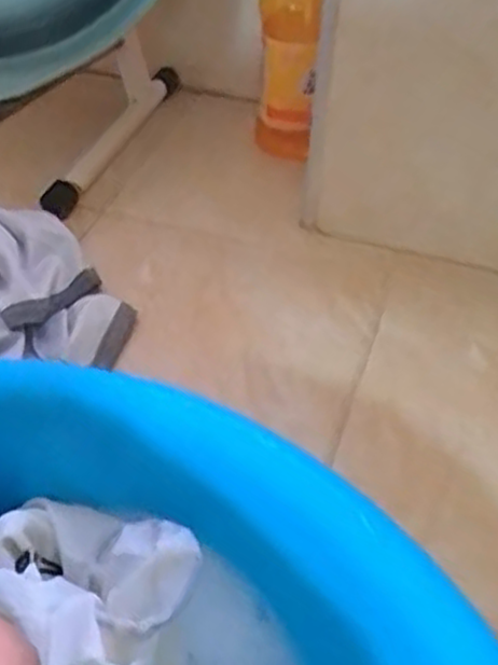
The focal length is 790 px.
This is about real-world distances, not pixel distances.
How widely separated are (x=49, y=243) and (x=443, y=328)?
355 mm

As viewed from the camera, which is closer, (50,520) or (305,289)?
(50,520)

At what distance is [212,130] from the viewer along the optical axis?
35.85 inches

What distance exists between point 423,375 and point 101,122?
0.482 meters

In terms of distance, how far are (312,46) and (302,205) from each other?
0.165m

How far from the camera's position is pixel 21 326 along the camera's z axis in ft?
2.038

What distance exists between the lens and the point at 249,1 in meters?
0.870

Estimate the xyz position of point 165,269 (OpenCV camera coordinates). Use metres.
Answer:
(-0.079, -0.059, 0.738)

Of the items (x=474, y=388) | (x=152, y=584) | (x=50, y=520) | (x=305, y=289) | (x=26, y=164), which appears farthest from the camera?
(x=26, y=164)

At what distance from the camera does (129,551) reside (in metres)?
0.395

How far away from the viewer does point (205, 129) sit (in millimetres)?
916

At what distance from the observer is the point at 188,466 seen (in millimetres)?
398

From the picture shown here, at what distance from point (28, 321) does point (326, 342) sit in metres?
0.246

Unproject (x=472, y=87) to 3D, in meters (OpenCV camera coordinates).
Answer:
(0.181, -0.198, 0.634)

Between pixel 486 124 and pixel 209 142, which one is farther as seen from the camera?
pixel 209 142

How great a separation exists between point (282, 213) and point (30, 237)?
0.838ft

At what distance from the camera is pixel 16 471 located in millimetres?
424

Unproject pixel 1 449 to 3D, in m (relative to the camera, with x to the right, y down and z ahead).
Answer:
(-0.133, 0.063, 0.423)

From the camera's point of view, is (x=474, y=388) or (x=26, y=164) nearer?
(x=474, y=388)

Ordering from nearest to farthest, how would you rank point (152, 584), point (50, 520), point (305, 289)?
point (152, 584) < point (50, 520) < point (305, 289)

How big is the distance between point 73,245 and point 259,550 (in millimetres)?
403

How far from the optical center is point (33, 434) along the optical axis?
41.8 cm

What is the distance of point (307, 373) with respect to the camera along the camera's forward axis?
0.653 metres
